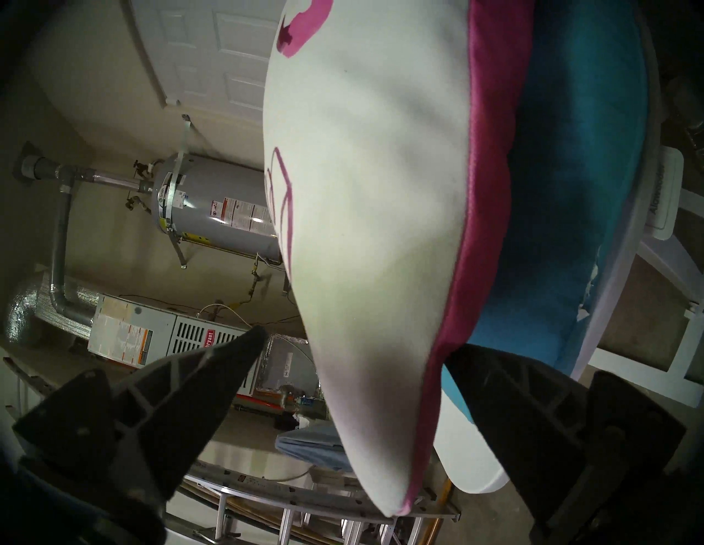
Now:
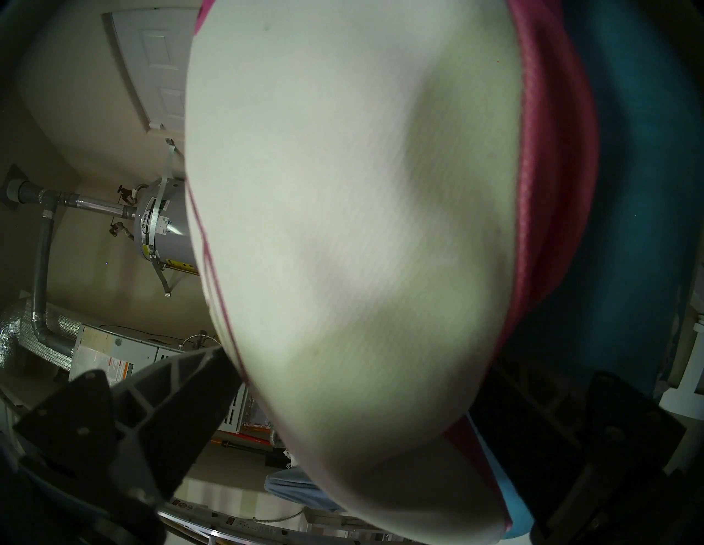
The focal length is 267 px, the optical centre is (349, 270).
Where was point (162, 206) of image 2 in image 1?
[179, 181]
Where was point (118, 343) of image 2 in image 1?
[137, 311]
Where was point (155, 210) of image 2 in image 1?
[172, 185]
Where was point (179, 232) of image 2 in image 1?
[195, 206]
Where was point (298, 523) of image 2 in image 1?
[304, 482]
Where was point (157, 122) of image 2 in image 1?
[174, 99]
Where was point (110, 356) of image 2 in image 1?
[130, 324]
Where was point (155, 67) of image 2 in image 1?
[172, 45]
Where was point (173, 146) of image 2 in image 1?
[189, 122]
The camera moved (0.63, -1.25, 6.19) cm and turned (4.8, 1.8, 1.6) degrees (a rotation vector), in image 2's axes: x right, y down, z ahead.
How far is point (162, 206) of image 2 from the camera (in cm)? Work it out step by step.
Same point in image 1: (179, 181)
Lens distortion: too large to triangulate
Depth by eye ≈ 158.9 cm
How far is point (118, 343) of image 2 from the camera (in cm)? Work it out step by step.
Same point in image 1: (137, 311)
Lens distortion: too large to triangulate
Depth by eye ≈ 122.8 cm
